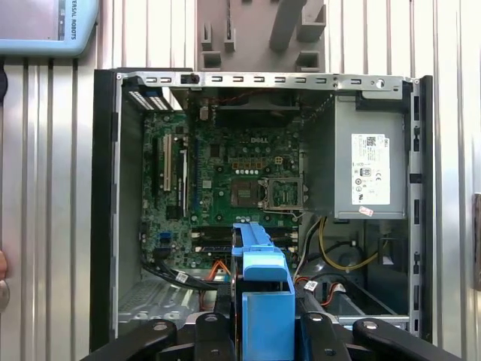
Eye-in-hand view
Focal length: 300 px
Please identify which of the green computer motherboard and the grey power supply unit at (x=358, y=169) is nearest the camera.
grey power supply unit
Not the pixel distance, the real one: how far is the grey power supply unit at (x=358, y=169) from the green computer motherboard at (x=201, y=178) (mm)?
235
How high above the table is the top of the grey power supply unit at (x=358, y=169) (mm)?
163
